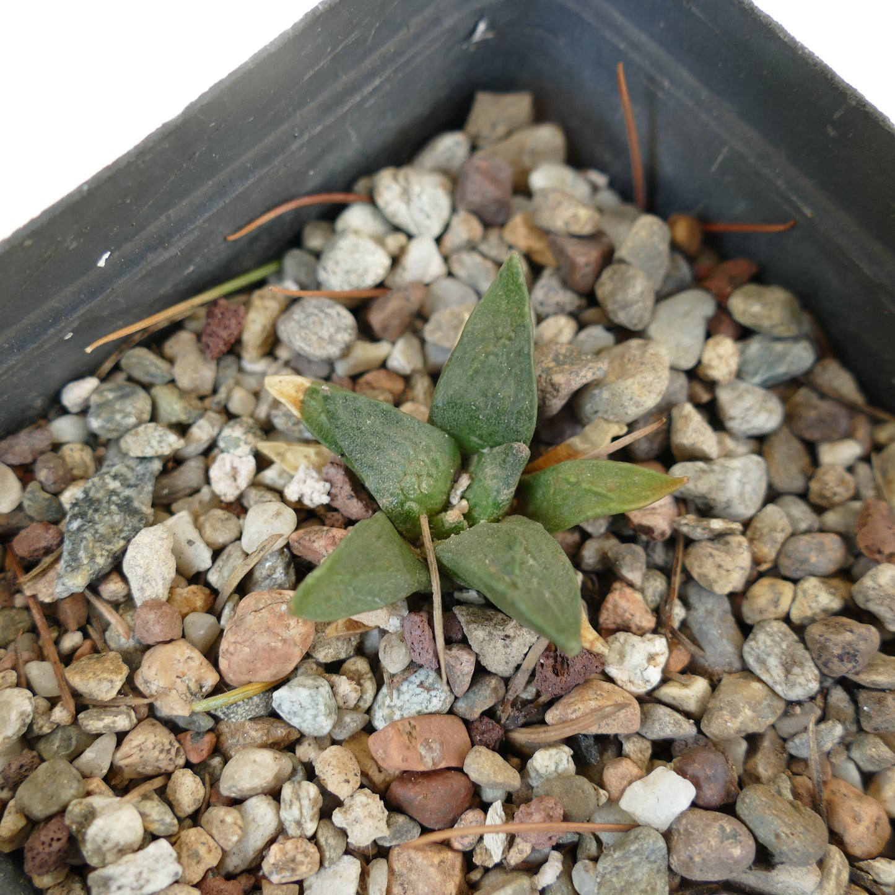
### Can you tell how far the gray pebble near (x=318, y=329) is from the camera?
A. 9.7 cm
B. 5.1 cm
A.

### What is the distance between the camera and the brown pebble near (x=420, y=744)?
A. 15.8 cm
B. 8.1 cm
C. 4.1 cm
D. 31.0 cm
B.

### Where along the depth axis is the curved brown pine needle near (x=514, y=830), counting from the camera?
A. 7.8 cm
B. 4.5 cm
A.

### So how far away from us is the succulent plant near (x=453, y=458) in this picture?
A. 8.6 cm
B. 5.3 cm
A.

### So how far away from us is the pebble near (x=104, y=521) in this picture?
A. 8.8 cm
B. 16.2 cm
A.

### Depth to the green fleshy leaf near (x=492, y=370), please.
A. 16.0 cm
B. 30.9 cm
C. 8.3 cm
C.

### the depth at the spot at pixel (x=582, y=483)?
A. 17.1 cm
B. 8.1 cm
C. 3.8 cm
D. 1.8 cm
B.

